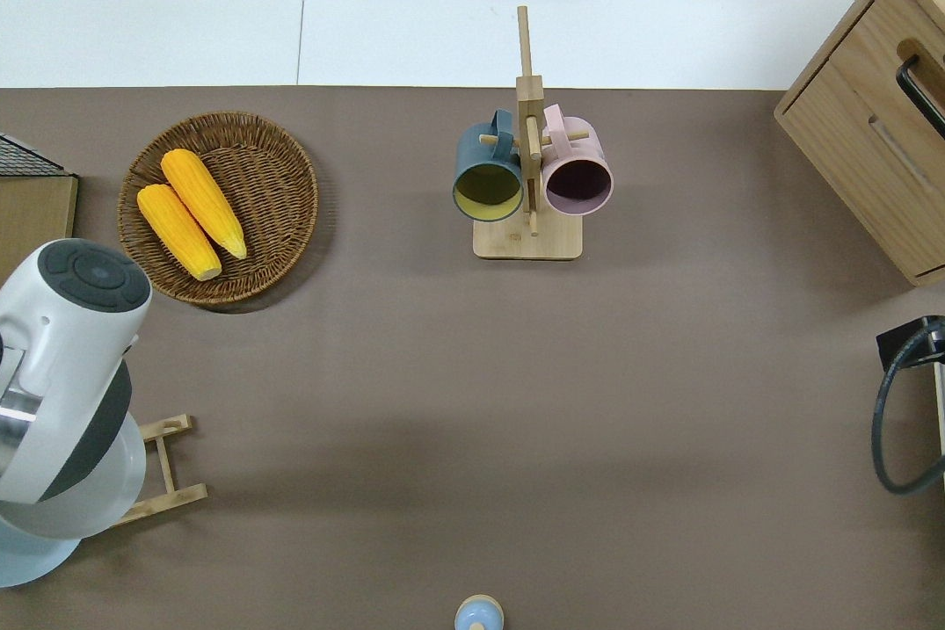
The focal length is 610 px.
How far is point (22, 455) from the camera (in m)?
0.38
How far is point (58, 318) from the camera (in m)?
0.41
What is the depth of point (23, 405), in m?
0.39
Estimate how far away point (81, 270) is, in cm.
42.2
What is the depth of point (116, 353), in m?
0.44
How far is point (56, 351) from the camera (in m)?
0.40
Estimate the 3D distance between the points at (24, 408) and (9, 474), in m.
0.04
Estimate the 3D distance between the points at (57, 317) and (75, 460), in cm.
9.6
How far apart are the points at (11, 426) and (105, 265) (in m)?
0.12
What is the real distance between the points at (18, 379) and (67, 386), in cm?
2.5
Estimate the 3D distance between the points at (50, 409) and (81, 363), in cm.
3.4
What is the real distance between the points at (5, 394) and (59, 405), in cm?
2.8
